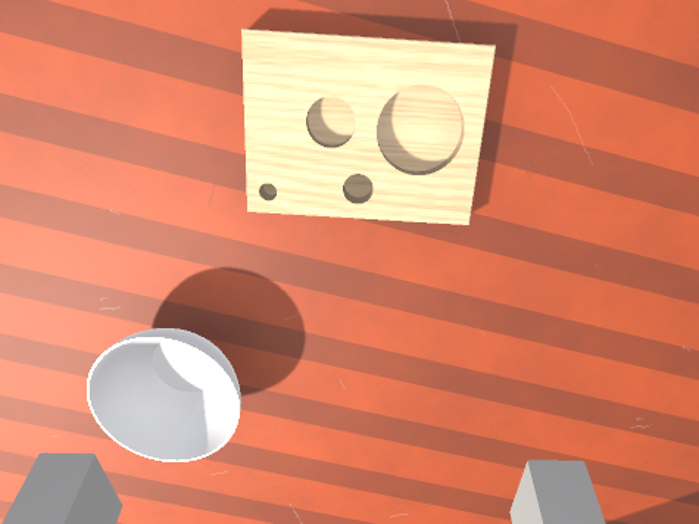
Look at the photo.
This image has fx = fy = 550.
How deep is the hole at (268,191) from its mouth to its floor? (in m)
0.011 metres.

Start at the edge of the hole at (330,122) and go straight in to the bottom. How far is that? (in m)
0.008 metres.

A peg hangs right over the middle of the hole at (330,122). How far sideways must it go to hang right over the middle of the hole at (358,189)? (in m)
0.033 metres.

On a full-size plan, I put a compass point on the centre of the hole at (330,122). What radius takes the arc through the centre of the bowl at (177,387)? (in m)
0.166 metres.

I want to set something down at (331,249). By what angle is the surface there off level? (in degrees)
0°.

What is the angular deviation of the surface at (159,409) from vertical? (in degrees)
36°.

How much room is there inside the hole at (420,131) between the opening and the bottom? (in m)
0.009 metres.

